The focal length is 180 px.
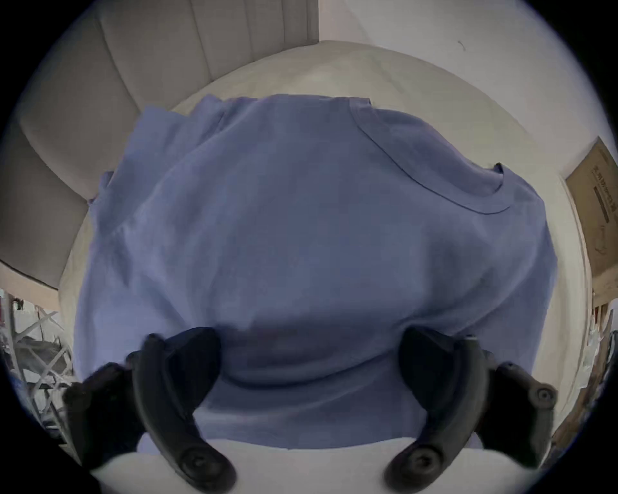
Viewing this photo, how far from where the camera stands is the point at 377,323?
0.086 m

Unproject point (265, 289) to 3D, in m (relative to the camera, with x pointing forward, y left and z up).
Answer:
(0.095, 0.024, -0.022)

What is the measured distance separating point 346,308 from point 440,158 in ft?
0.482

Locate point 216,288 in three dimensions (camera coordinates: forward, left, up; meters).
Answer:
(0.095, 0.053, -0.024)

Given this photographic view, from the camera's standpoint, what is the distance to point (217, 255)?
0.098m

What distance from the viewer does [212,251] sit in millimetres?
98

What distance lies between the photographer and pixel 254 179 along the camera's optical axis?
11.1 cm

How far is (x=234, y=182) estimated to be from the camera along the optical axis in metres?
0.110

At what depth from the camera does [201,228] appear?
0.330ft

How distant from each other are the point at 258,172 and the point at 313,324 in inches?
3.89

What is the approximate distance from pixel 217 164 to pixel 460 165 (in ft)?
0.666

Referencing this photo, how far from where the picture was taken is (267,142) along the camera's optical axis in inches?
4.74

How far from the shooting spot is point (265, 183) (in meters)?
0.112

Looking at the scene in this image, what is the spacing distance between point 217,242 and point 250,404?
0.095 meters

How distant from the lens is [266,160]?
11.5 centimetres

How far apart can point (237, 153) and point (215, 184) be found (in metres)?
0.030

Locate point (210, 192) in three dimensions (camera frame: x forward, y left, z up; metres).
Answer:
(0.108, 0.066, 0.037)

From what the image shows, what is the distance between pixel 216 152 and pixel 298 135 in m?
0.065
